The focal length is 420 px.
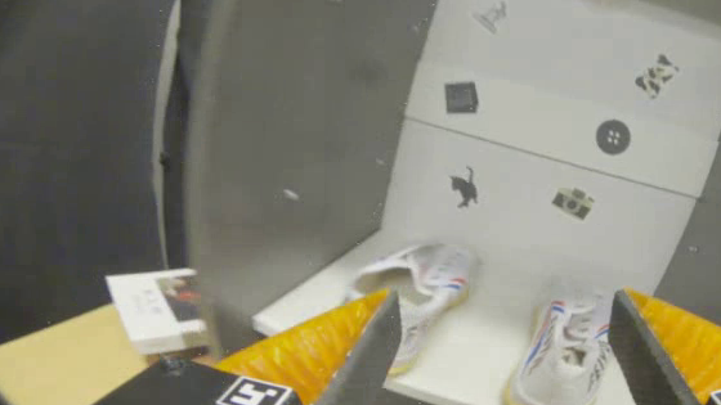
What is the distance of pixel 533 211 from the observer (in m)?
0.43

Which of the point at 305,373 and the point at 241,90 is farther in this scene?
the point at 241,90

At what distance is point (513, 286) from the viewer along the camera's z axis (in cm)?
43.6

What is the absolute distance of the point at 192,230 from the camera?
0.24 m

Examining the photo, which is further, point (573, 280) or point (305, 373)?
point (573, 280)

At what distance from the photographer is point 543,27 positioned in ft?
1.23

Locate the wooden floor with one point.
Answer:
(52,369)

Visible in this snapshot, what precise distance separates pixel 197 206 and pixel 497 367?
254 millimetres

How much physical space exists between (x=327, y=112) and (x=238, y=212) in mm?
118

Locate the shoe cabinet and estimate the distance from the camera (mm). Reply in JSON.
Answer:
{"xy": [336, 54], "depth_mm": 297}

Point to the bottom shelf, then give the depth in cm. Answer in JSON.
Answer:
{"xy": [471, 356], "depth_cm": 31.0}

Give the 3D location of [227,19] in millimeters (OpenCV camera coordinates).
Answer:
(-79, -102, 192)

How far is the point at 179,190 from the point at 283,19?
86.9cm

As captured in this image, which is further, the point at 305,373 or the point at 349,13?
the point at 349,13

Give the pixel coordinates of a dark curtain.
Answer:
[39,54]

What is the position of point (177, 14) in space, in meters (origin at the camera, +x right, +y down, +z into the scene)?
(-0.486, -0.462, 0.829)

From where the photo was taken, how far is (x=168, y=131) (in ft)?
3.13

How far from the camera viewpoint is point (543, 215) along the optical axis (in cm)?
42.3

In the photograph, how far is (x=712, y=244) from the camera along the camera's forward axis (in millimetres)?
270

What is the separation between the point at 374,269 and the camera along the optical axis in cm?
34.6

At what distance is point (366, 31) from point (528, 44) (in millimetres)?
192
